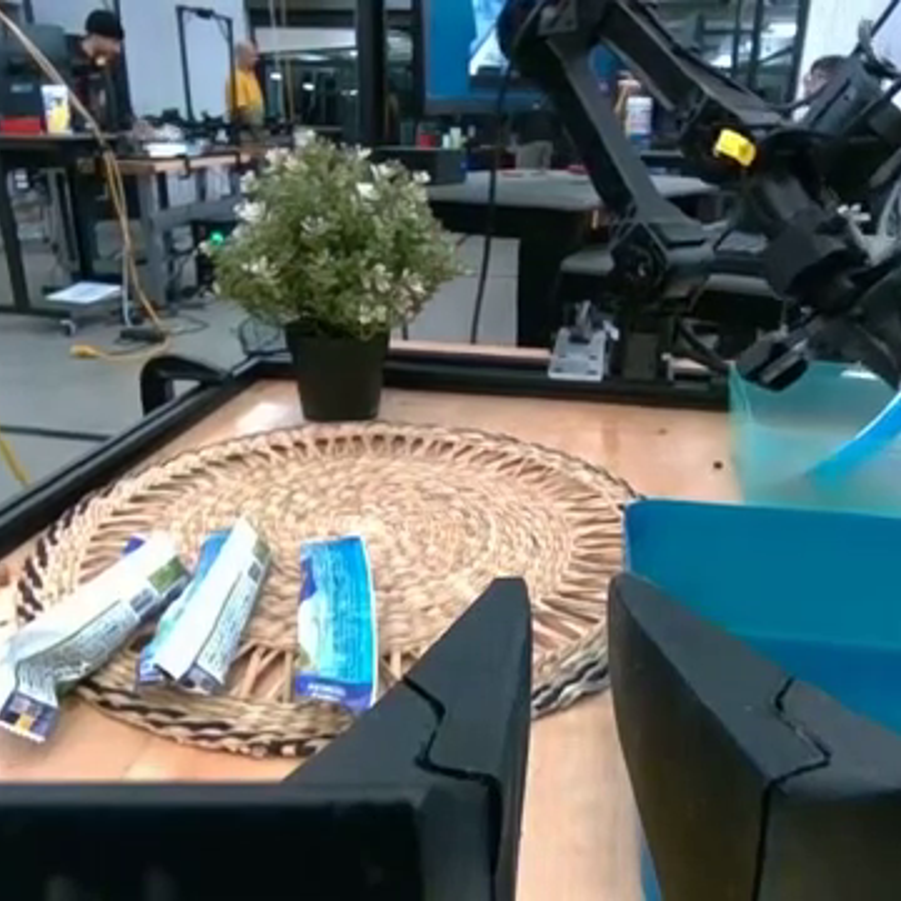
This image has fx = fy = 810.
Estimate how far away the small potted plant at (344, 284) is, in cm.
59.0
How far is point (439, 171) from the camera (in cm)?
123.3
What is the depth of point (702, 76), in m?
0.647
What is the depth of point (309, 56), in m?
4.322
